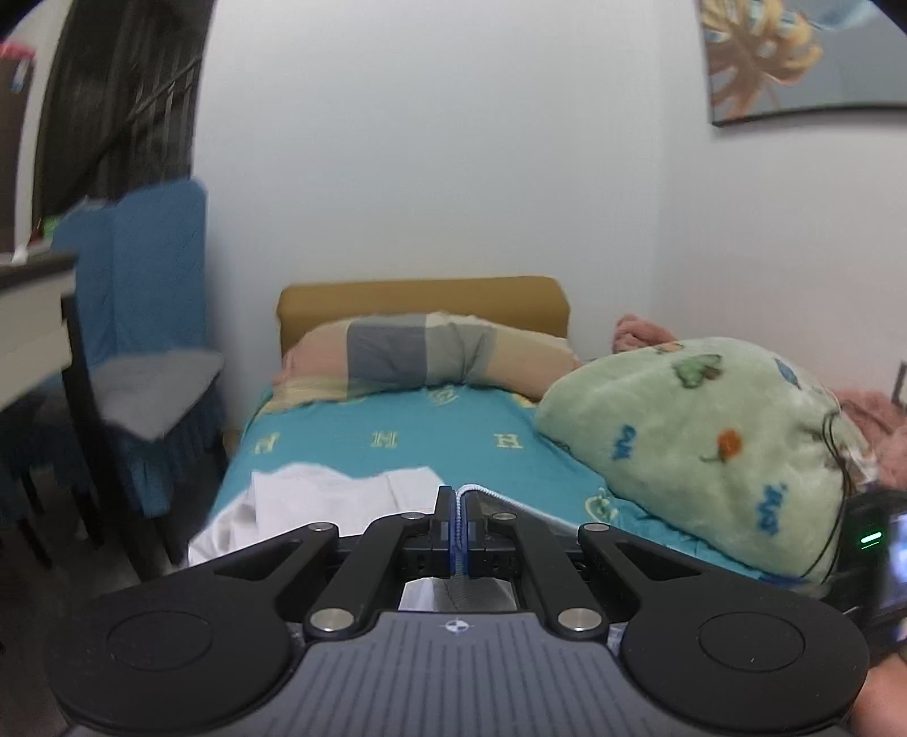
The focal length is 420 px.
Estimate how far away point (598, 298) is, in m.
1.348
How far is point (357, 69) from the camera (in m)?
0.965
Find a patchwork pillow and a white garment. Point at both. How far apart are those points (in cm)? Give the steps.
Patchwork pillow: at (419, 356), depth ≈ 87.0 cm
White garment: at (322, 499), depth ≈ 46.1 cm
Difference across the image ≈ 21.4 cm
Depth difference = 87.0 - 46.1 = 40.9 cm
Total distance = √(difference across the image² + depth difference²) = √(21.4² + 40.9²) = 46.2 cm
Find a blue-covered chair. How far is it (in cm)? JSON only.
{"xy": [142, 317], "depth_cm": 94.3}
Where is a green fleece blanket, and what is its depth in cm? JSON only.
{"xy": [691, 443], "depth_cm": 49.2}
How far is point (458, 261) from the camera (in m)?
1.240
